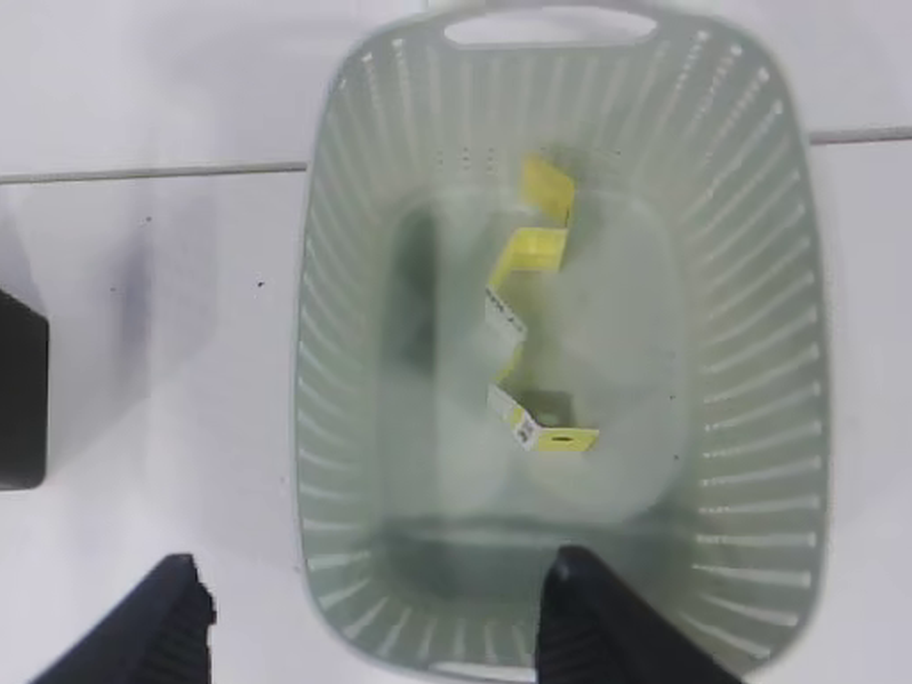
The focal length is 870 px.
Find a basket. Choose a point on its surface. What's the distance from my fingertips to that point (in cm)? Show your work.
Where the fingertips would meet: at (367, 576), depth ~ 12.1 cm
Basket: at (356, 267), depth ~ 33.5 cm
Forward = object depth - fingertip depth = 33.5 - 12.1 = 21.4 cm
Right of the fingertips ~ -0.6 cm
Down from the fingertips ~ -7.4 cm
Distance = sqrt(forward**2 + right**2 + down**2) = sqrt(21.4**2 + (-0.6)**2 + (-7.4)**2) = 22.7 cm
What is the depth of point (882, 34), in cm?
35.6
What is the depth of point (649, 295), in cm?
34.4
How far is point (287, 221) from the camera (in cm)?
36.7
